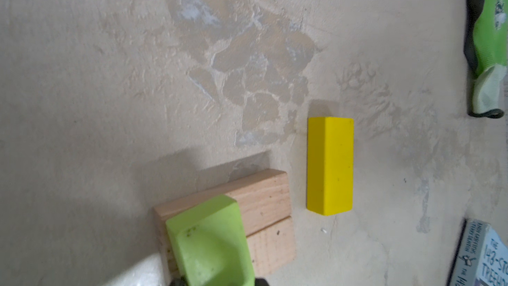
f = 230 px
Could a parallel gripper set to 0.02 m close around the yellow block near (329, 131)?
Options: Yes | No

No

What's the z-distance of the yellow block near (329, 131) from the camera?
Options: 0.03 m | 0.02 m | 0.15 m | 0.07 m

0.15 m

